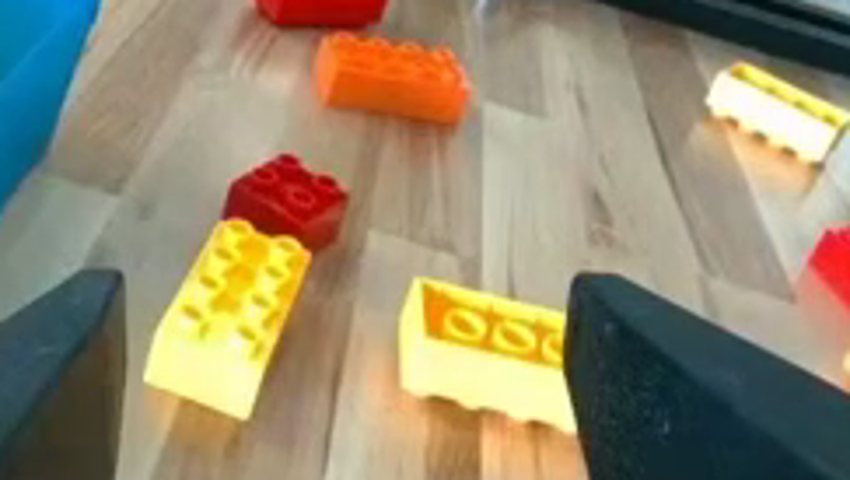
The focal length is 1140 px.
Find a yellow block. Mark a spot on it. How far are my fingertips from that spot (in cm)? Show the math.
Where the fingertips would meet: at (368, 332), depth ≈ 11.0 cm
Yellow block: at (484, 352), depth ≈ 33.3 cm
Forward = object depth - fingertip depth = 33.3 - 11.0 = 22.3 cm
Right of the fingertips ≈ 5.5 cm
Down from the fingertips ≈ 4.5 cm
Total distance = sqrt(forward^2 + right^2 + down^2) = sqrt(22.3^2 + 5.5^2 + 4.5^2) = 23.4 cm
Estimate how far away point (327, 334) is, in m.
0.357
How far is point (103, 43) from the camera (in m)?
0.494
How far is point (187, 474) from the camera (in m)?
0.293
